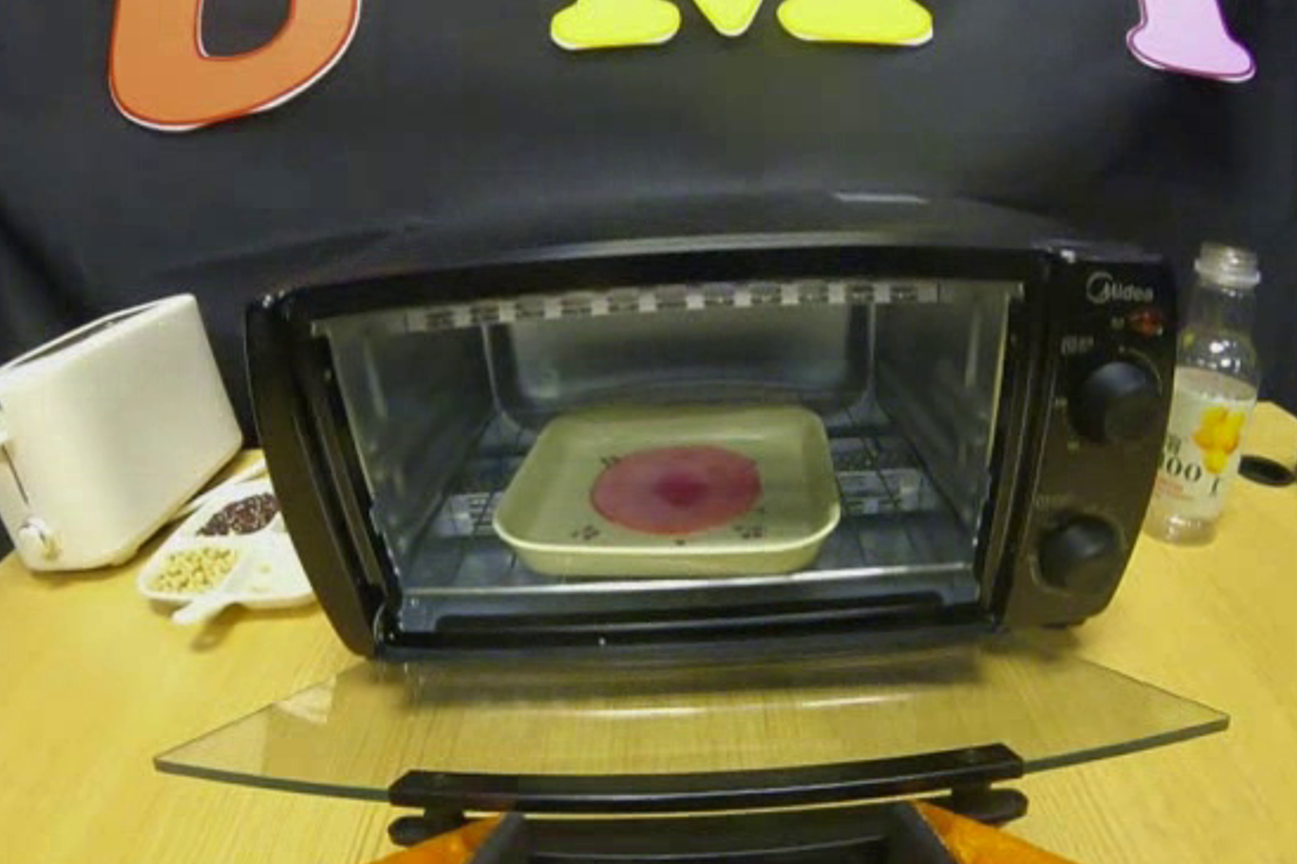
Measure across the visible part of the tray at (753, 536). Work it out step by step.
Real span ≈ 14.8 cm
Opposite edges: (507, 491), (836, 491)
Apparent span = 836 - 507 = 329 px
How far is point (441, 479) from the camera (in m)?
0.355
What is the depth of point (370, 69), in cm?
48.5
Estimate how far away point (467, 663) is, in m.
0.300
